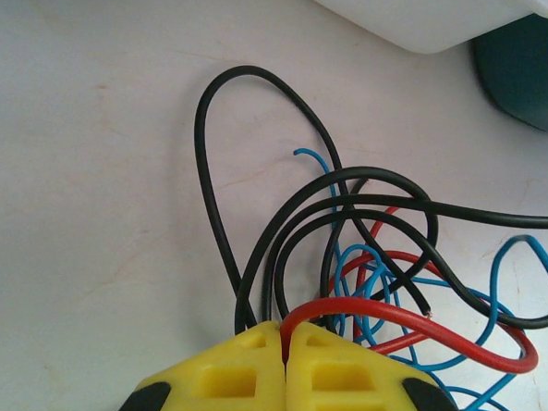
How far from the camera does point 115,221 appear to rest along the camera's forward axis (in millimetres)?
106

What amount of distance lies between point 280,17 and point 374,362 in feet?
0.437

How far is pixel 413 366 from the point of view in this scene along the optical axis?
0.536 ft

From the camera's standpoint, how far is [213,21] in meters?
0.131

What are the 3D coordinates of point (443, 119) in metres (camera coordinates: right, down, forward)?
(0.095, -0.048, 0.201)

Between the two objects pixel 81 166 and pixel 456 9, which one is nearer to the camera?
pixel 81 166

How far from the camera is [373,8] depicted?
14.9cm

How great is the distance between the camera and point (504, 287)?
0.707 feet

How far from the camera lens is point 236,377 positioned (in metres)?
0.072

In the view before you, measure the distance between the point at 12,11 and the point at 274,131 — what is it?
85 millimetres

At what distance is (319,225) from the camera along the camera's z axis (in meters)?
0.126

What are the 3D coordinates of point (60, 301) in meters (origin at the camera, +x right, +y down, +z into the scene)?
(-0.057, 0.025, 0.097)

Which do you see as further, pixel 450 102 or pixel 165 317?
pixel 450 102

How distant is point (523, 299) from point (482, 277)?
4.8cm

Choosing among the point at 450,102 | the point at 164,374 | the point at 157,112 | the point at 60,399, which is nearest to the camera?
the point at 164,374

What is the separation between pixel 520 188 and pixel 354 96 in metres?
0.155

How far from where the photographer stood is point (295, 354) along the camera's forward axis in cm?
7.3

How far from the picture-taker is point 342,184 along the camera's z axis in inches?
5.94

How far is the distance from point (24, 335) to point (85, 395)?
2.3cm

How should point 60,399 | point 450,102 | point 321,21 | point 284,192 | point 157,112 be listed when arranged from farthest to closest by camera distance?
point 450,102 → point 321,21 → point 284,192 → point 157,112 → point 60,399

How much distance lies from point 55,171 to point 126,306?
0.042 m

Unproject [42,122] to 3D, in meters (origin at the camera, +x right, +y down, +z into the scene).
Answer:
(-0.063, -0.023, 0.100)

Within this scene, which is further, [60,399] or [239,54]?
[239,54]
